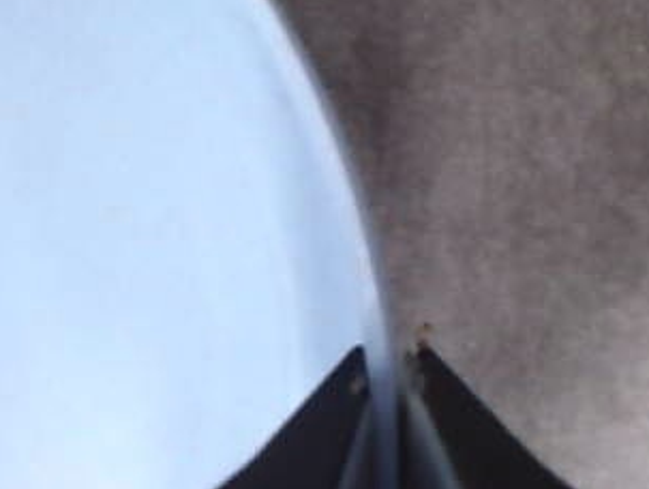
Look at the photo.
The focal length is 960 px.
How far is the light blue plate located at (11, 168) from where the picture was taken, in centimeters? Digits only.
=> 19
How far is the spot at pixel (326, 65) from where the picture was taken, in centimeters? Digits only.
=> 23
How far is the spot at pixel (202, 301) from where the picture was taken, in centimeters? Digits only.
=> 17
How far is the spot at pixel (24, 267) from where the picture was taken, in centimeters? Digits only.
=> 19
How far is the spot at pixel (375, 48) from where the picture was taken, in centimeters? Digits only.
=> 22
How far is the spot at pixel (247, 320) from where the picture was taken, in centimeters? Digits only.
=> 16
